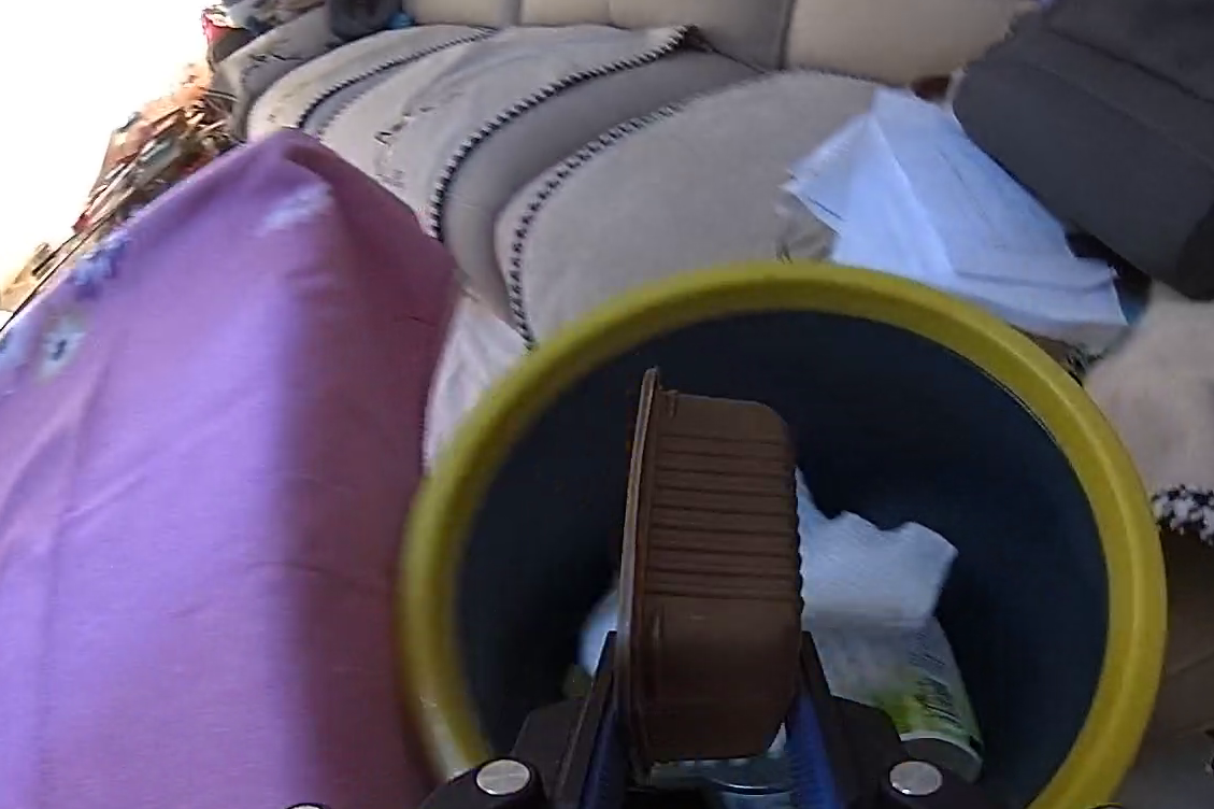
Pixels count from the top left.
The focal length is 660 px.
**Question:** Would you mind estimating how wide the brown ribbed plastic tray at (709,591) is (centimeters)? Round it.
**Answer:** It's about 3 cm across.

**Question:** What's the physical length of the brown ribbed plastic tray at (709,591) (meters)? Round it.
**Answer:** Maybe 0.07 m.

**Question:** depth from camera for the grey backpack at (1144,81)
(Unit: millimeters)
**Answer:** 334 mm, roughly.

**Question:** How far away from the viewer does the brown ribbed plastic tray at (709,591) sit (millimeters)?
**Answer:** Approximately 109 mm.

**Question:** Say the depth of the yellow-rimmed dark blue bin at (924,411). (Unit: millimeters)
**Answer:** Estimated at 249 mm.

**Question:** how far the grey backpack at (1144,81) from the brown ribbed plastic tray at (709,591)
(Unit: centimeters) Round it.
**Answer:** Around 50 cm.

